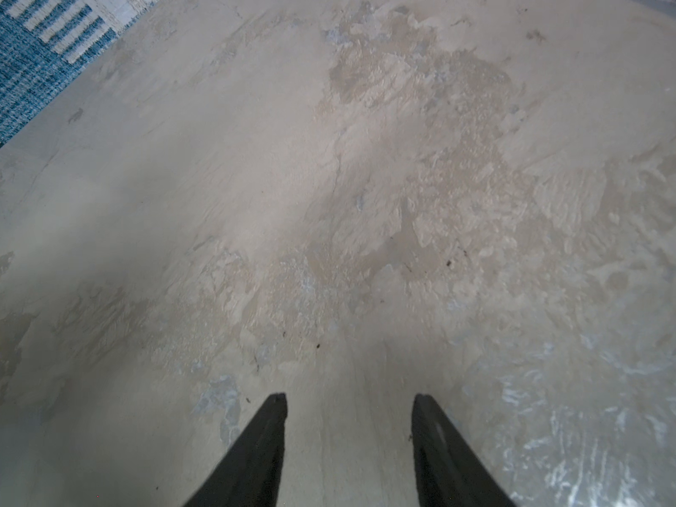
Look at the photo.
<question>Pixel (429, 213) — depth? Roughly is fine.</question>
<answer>Approx. 15 centimeters.</answer>
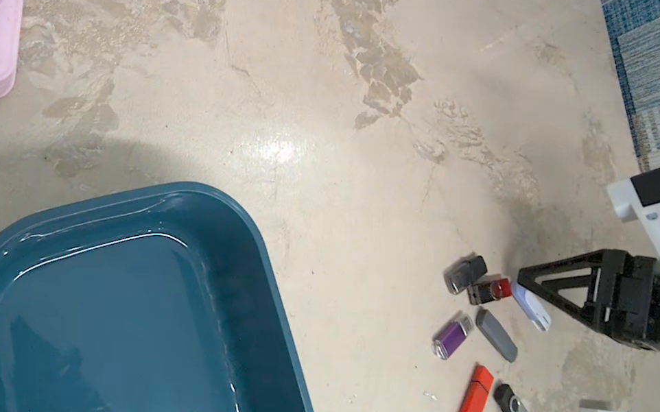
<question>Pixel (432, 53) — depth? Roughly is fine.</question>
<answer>Approx. 53 centimeters.</answer>
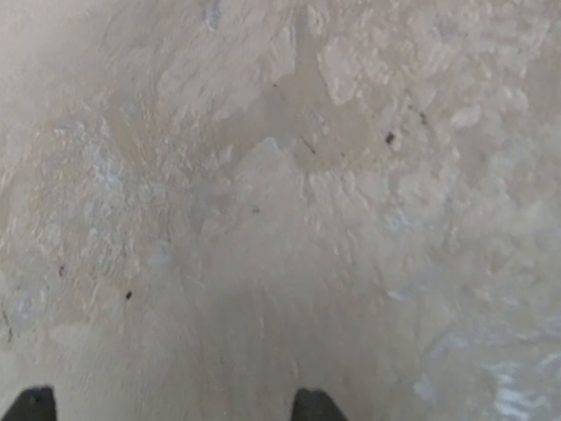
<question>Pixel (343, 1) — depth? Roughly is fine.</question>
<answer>Approx. 15 centimeters.</answer>
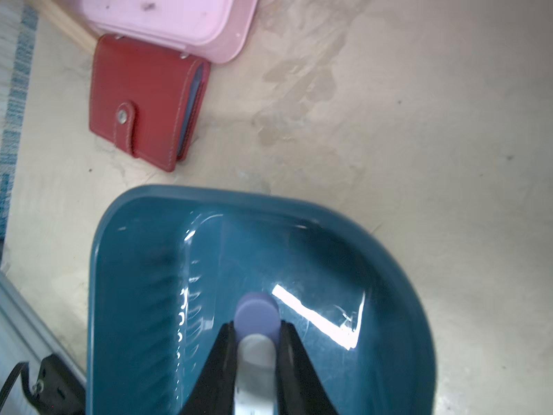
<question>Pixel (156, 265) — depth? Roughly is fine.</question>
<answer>Approx. 16 centimeters.</answer>
